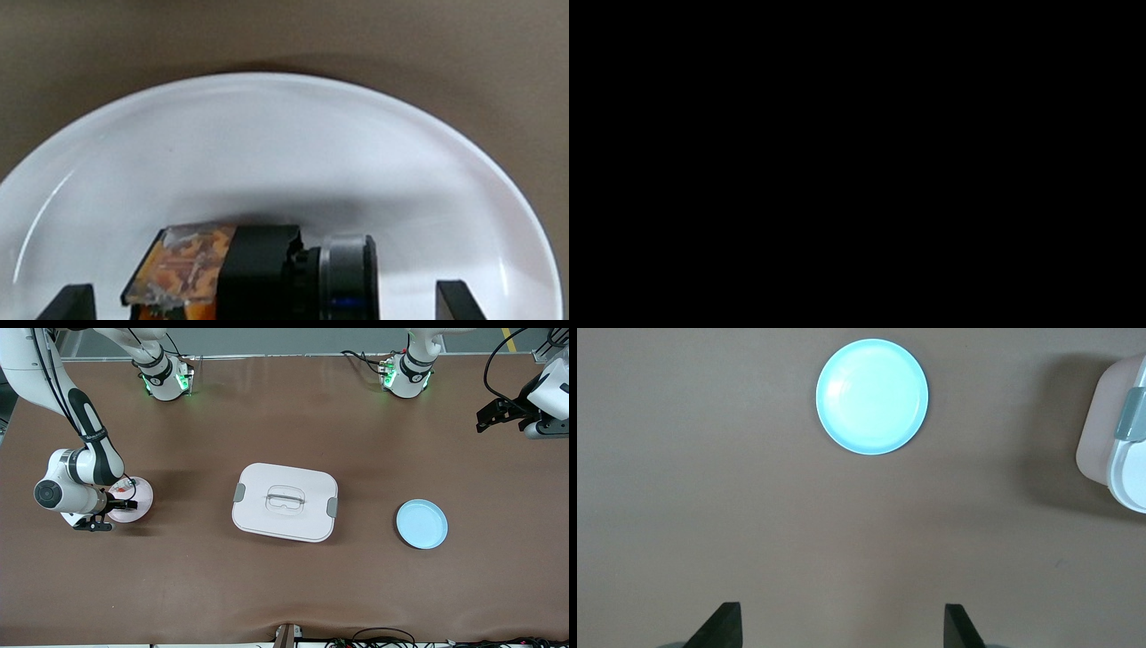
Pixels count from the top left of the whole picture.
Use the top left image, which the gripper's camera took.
the orange switch at (255, 304) depth (mm): 149
